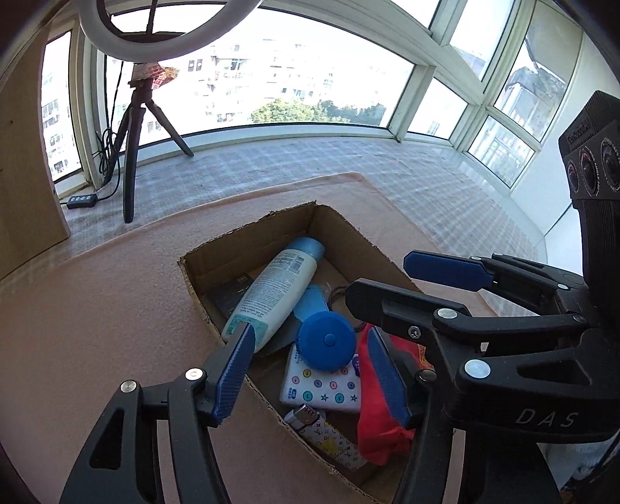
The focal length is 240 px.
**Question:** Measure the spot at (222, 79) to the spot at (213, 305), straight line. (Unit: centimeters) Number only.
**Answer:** 43.8

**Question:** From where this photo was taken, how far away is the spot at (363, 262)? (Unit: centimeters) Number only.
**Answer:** 25.5

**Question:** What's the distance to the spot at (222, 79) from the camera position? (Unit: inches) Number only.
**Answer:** 13.6

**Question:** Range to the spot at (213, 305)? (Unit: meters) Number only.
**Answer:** 0.218

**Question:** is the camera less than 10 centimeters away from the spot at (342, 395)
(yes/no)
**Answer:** no

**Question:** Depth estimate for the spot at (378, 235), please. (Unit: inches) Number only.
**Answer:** 14.1

